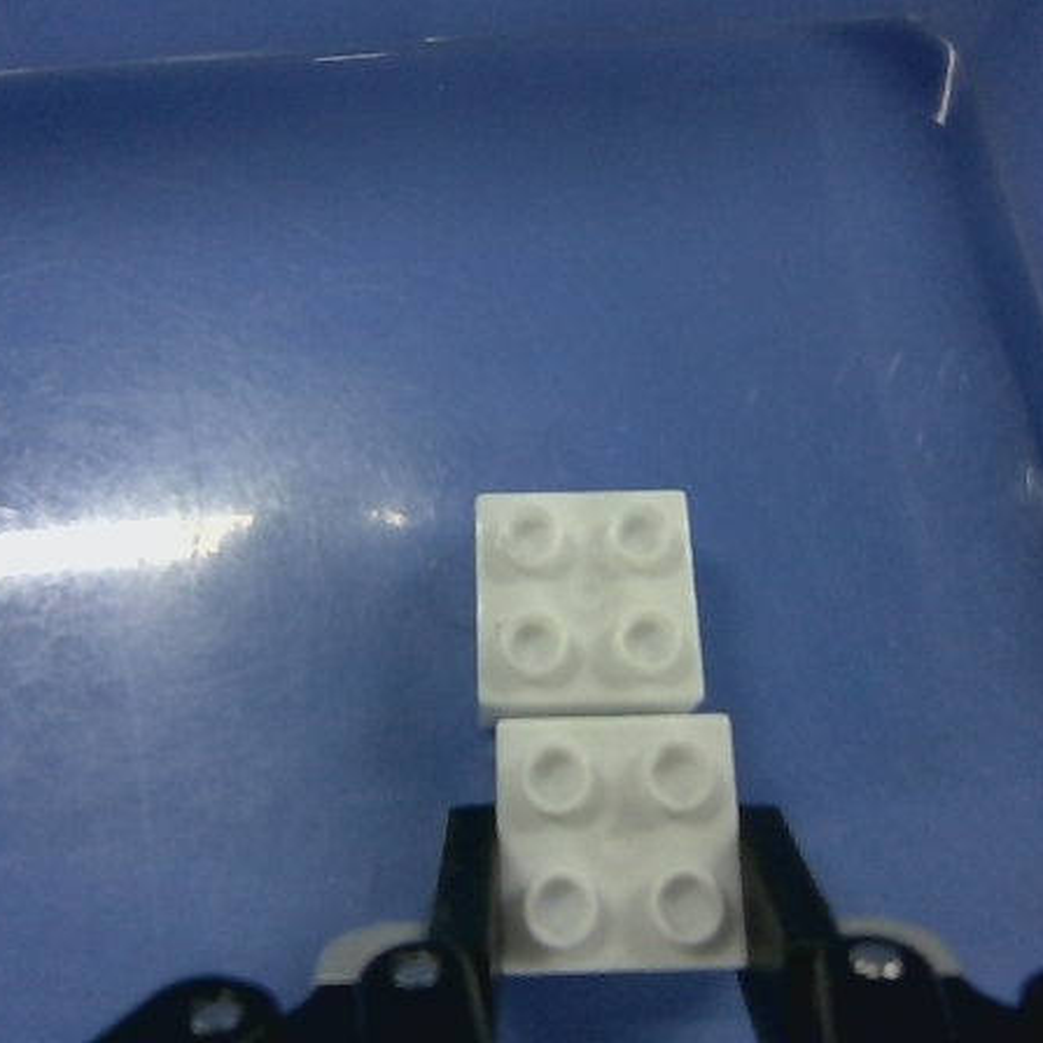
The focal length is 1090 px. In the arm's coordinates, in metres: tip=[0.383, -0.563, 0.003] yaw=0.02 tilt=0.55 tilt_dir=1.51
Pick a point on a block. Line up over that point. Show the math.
Block: at (619, 878)
Spot straight below the gripper: (614, 873)
Gap right in the picture ≈ -0.001 m
Gap up in the picture ≈ -0.003 m
Picture right, in the arm's axes = (cos(yaw), sin(yaw)) = (cos(0.02), sin(0.02)) = (1.000, 0.020)
Picture up, in the arm's axes = (-sin(yaw), cos(yaw)) = (-0.020, 1.000)
Move = gap right * picture right + gap up * picture up = -0.001 * (1.000, 0.020) + (-0.003) * (-0.020, 1.000) = (-0.001, -0.003) m
Goal = tip + move = (0.383, -0.563) + (-0.001, -0.003) = (0.382, -0.566) m
Length of the move = sqrt((-0.001)^2 + (-0.003)^2) = 0.003 m
Lined up to begin with (within 0.02 m)? 0.003 < 0.02, so yes
